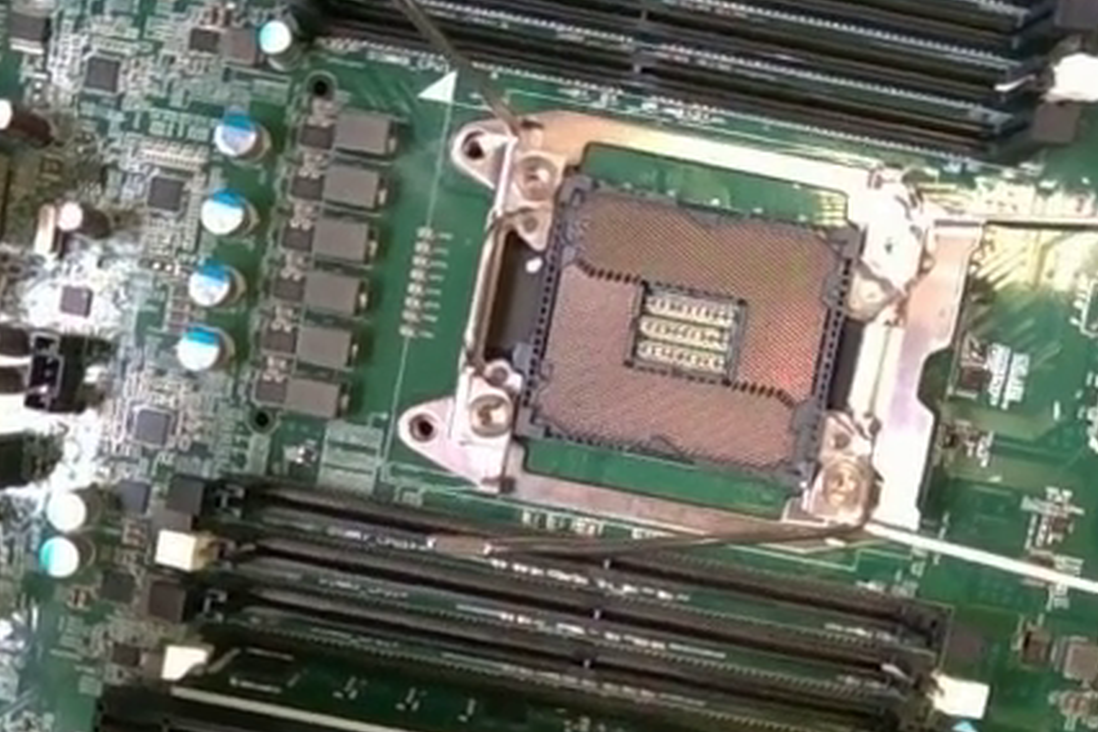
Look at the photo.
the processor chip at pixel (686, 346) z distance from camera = 8.0in
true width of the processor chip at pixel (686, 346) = 2.3in
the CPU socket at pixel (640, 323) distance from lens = 7.9in
